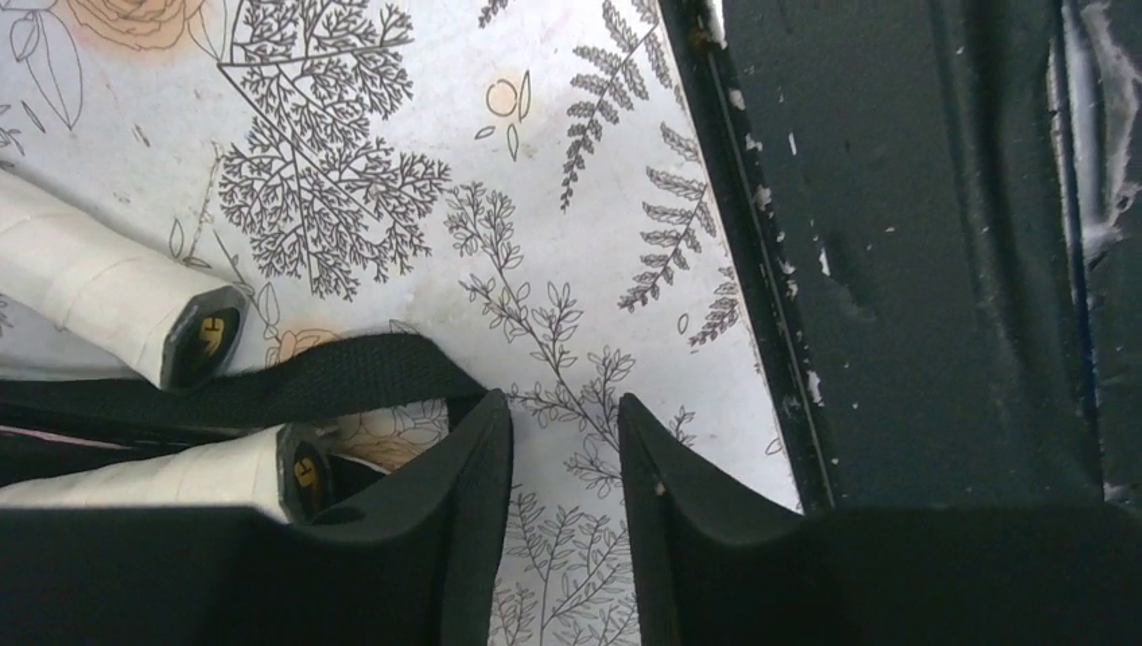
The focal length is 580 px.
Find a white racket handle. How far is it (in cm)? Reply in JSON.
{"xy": [148, 308], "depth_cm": 13.3}
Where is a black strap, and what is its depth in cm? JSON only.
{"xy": [383, 370], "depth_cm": 15.2}
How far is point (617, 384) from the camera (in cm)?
15.3
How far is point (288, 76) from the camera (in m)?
0.134
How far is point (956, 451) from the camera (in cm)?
14.7
